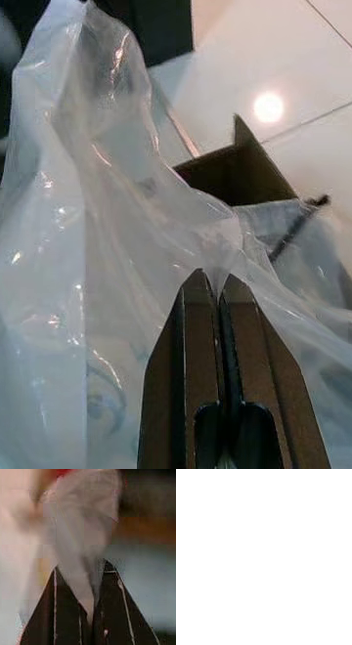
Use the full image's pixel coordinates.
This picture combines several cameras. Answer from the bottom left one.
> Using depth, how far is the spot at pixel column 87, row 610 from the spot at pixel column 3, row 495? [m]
~0.535 m
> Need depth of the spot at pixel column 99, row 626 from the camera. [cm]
~7.6 cm
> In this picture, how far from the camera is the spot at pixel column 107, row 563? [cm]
~8.7 cm
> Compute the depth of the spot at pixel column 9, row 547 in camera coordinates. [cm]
~59.3 cm
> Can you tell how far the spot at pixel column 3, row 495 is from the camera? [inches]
~23.0 in
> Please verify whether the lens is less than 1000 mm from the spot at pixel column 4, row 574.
Yes
